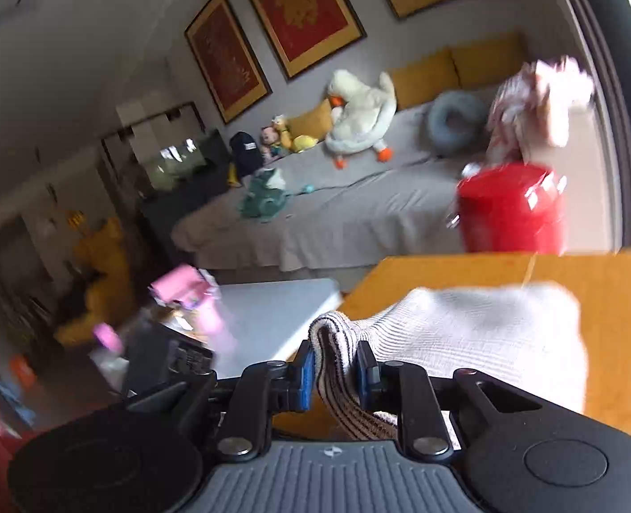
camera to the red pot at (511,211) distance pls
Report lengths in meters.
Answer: Estimated at 0.56 metres.
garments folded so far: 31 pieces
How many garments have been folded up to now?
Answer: So far, 31 pieces have been folded.
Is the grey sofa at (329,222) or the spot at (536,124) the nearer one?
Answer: The spot at (536,124) sits closer.
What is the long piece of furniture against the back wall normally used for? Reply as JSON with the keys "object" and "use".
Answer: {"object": "sofa", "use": "sitting or lounging on"}
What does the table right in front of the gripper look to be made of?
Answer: Wood, or a wood-look surface
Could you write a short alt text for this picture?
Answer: A black gripper reaches toward a folded striped cloth on a table, with a living room full of plush toys behind it.
